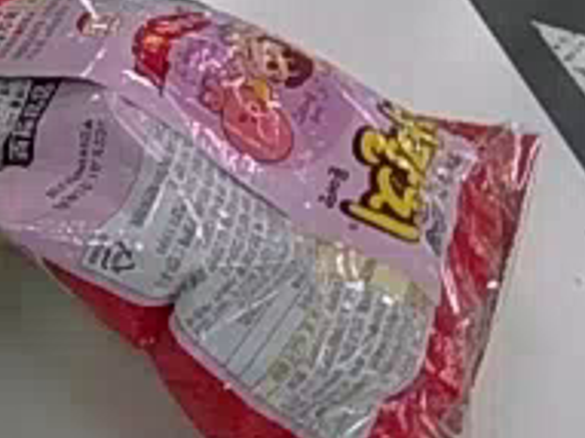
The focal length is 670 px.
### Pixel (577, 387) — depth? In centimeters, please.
30.9 cm.

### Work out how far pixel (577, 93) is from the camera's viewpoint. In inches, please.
98.6 in.

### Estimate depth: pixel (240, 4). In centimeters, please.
38.3 cm.

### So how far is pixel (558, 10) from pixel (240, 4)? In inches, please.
115.7 in.

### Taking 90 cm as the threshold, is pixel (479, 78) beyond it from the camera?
No.

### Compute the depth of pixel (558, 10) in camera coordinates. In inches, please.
117.2 in.

